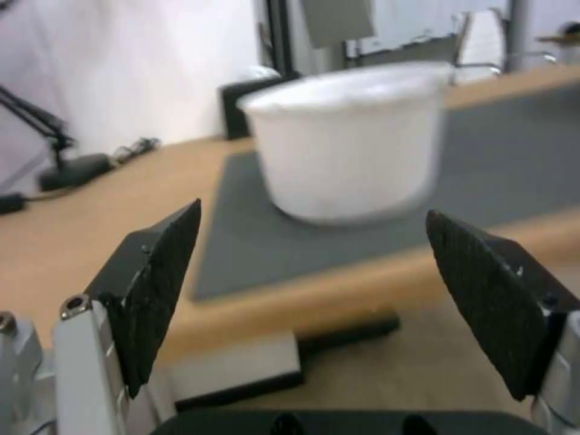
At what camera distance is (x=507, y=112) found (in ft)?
1.671

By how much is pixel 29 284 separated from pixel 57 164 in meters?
0.429

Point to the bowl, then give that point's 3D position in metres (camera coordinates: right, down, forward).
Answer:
(351, 138), at (0.051, -0.050, 0.245)

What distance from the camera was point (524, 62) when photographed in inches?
112.66

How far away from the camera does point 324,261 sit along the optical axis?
25.5 centimetres

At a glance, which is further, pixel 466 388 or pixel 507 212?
pixel 466 388

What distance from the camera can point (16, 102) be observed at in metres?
0.592

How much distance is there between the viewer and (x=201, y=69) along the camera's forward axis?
782 millimetres

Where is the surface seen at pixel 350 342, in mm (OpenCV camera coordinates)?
(253, 392, 1221)

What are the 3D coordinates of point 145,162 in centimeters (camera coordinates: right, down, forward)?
(-33.8, -9.7, 68.0)

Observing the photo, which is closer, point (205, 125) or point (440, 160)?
point (440, 160)

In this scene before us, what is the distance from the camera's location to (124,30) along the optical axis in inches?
29.18

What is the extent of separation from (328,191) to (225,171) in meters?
0.291

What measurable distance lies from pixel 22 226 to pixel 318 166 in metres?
0.491

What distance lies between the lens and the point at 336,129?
0.799 ft

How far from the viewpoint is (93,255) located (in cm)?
33.9

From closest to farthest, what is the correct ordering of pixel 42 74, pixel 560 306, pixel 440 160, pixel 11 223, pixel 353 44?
pixel 560 306, pixel 440 160, pixel 11 223, pixel 42 74, pixel 353 44

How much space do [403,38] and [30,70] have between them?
2879 millimetres
